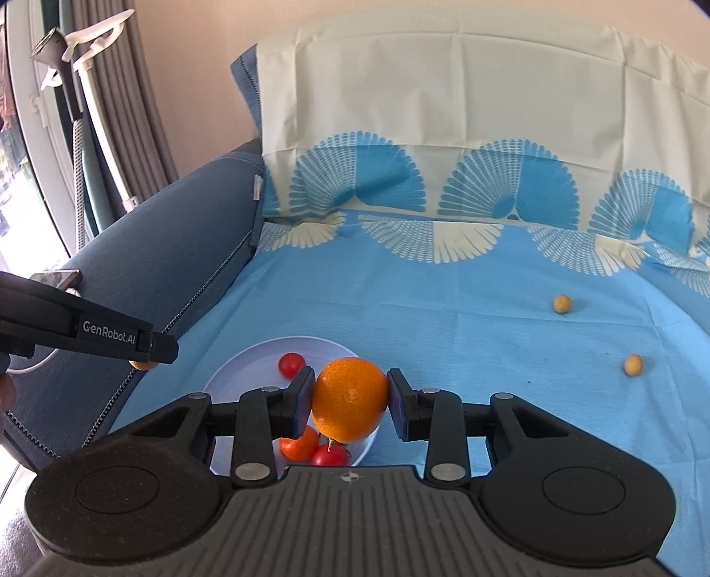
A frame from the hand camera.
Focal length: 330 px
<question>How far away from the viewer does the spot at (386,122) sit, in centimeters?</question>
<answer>52.0cm</answer>
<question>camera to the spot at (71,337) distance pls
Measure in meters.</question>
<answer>0.088m</answer>
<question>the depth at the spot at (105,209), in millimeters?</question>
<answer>699mm</answer>
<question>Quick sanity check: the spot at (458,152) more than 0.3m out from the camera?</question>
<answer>Yes</answer>
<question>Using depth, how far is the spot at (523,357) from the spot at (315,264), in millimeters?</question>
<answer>346mm</answer>
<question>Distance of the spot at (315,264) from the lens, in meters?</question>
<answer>0.541m</answer>
